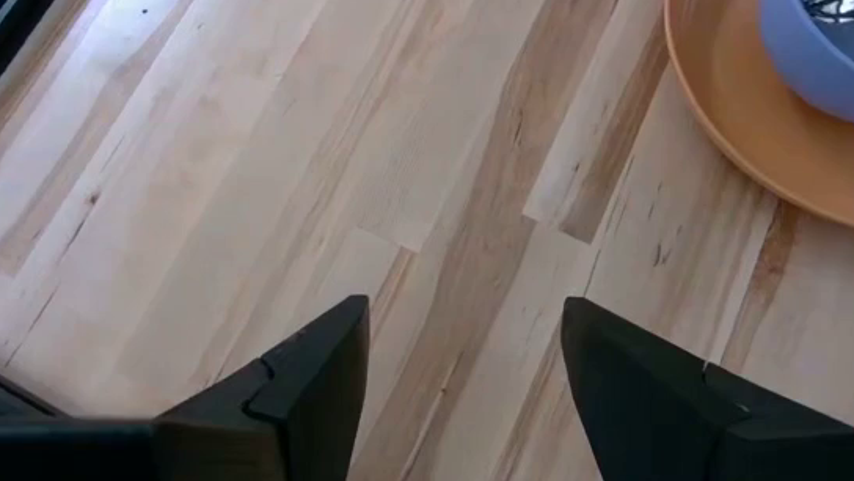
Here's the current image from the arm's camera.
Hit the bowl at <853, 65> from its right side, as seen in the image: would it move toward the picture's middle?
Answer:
yes
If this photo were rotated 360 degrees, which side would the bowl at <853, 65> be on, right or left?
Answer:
right
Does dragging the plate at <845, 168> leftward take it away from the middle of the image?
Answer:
no
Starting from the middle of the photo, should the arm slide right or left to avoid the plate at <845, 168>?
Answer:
left
